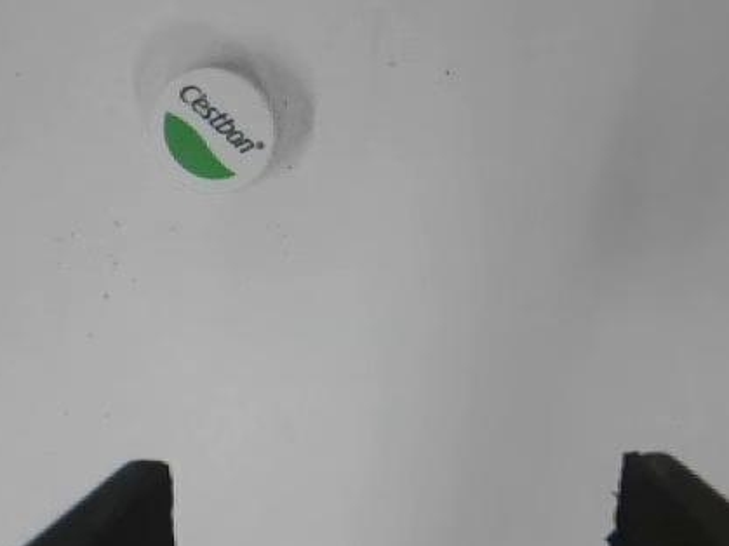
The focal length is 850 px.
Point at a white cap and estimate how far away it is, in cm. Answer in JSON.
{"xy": [214, 131], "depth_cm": 20.8}
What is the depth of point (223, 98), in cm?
20.7
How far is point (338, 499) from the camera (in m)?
0.249
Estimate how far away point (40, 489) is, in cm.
24.2
